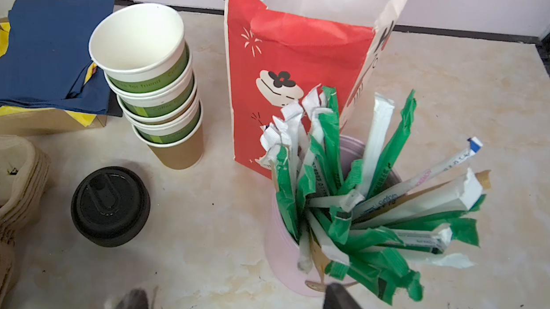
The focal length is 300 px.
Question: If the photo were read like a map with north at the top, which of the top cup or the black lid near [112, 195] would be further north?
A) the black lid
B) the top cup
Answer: B

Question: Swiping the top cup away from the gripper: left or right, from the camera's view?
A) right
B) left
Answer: B

